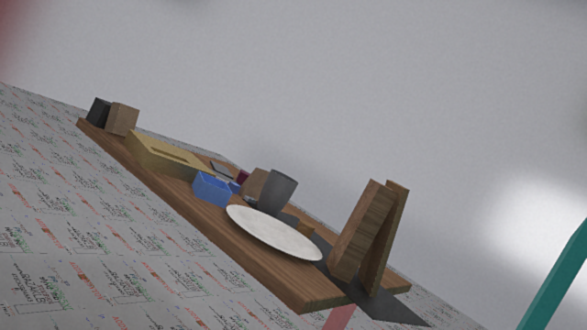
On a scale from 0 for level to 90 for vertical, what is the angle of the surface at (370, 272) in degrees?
78
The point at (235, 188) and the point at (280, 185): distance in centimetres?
14.8
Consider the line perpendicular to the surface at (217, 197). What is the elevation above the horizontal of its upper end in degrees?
0
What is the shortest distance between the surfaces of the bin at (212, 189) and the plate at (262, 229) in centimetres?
1.2
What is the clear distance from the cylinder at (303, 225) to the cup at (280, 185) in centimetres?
7.3
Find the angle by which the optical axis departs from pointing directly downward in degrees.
86
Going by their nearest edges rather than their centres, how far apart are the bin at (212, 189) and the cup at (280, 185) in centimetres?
11.8
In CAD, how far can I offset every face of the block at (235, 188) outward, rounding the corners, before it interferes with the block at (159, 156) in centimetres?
8.6
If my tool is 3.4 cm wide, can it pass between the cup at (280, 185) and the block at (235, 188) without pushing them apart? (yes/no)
Yes
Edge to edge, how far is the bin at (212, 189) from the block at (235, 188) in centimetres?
11.0
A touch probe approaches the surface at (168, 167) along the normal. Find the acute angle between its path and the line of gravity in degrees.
90
